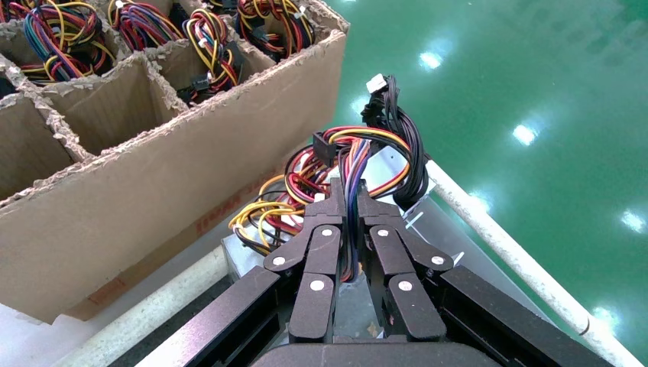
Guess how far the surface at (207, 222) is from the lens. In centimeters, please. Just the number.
38.6
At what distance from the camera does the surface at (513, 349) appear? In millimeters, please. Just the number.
78
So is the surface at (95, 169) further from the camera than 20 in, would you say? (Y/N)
N
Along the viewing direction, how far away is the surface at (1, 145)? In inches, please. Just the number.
10.4
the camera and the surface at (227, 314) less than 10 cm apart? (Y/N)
Y
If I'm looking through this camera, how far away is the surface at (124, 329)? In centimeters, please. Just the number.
27.5
